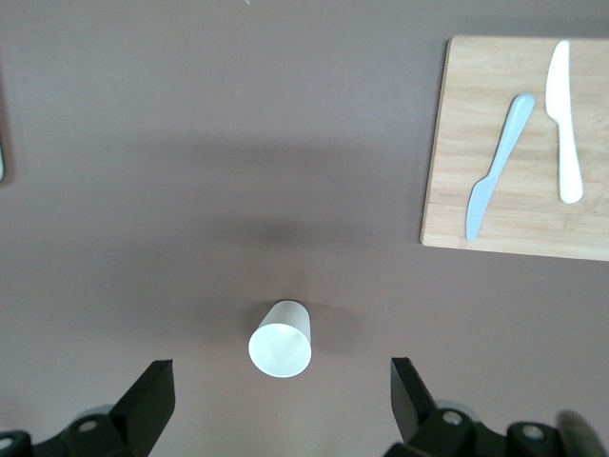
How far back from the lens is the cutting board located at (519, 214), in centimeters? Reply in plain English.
The cutting board located at (519, 214) lies at roughly 43.9 cm from the camera.
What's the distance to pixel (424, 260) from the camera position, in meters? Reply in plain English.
The distance between the lens and pixel (424, 260) is 0.478 m.
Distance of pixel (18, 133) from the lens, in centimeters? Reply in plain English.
Looking through the camera, pixel (18, 133) is about 48.7 cm away.
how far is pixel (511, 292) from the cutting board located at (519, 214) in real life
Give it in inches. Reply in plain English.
The cutting board located at (519, 214) and pixel (511, 292) are 4.3 in apart.
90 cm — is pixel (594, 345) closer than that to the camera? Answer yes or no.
yes
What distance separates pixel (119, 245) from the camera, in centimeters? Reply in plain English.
Pixel (119, 245) is at a depth of 51.7 cm.
